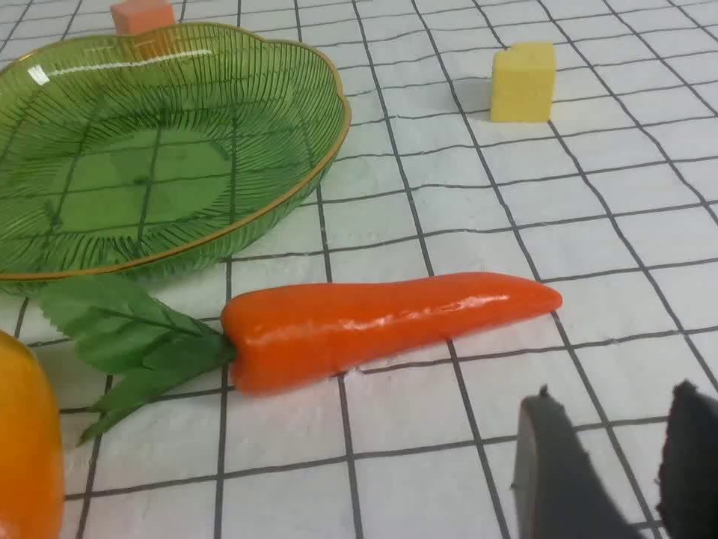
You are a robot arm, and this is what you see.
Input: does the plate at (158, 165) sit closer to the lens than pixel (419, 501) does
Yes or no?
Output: No.
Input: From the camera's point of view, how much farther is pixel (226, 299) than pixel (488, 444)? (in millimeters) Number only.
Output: 69
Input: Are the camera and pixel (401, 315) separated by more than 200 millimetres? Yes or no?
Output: Yes.
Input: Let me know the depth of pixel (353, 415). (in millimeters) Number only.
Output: 273
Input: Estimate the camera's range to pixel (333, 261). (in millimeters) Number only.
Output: 343
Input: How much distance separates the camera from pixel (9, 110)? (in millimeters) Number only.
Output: 429
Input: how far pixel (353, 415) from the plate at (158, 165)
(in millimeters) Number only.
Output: 225
